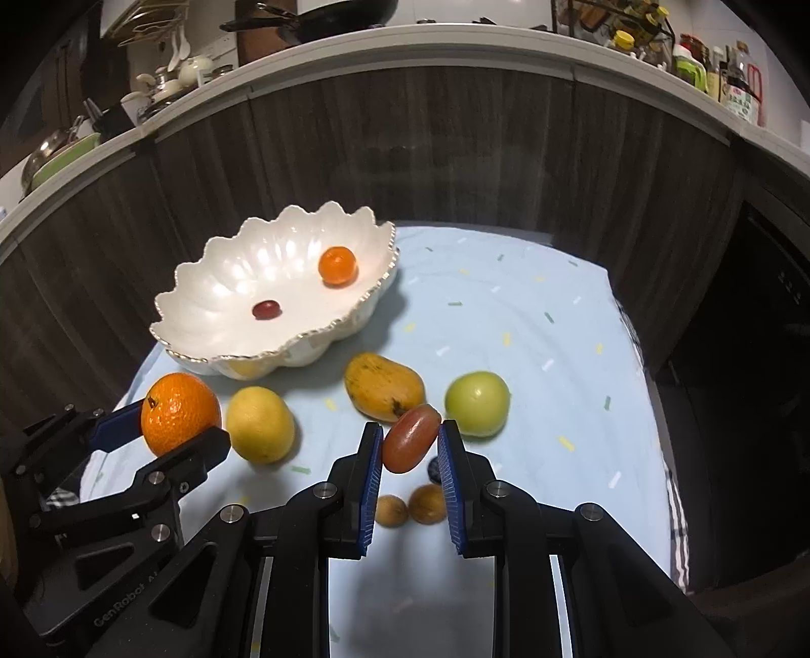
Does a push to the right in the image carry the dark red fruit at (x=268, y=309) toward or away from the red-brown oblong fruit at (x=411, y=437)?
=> Toward
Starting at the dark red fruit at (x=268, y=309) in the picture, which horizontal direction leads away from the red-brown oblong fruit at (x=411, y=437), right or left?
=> Left
